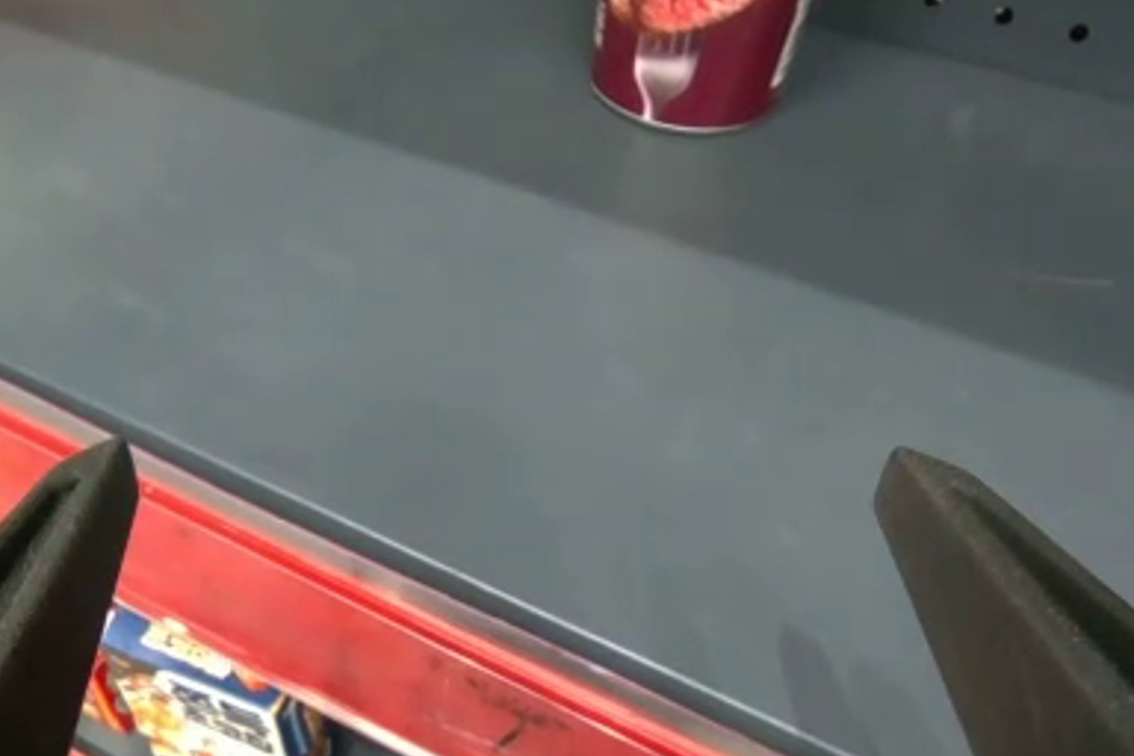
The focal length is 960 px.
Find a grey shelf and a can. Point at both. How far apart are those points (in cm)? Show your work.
Grey shelf: at (479, 358), depth ≈ 28.8 cm
Can: at (704, 42), depth ≈ 32.4 cm
Difference in the image plane ≈ 13.7 cm
Depth difference = 32.4 − 28.8 = 3.6 cm
Distance = √(difference in the image plane² + depth difference²) = √(13.7² + 3.6²) = 14.2 cm
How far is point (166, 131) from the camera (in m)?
0.350
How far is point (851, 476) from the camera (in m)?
0.270
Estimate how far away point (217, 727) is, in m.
0.507
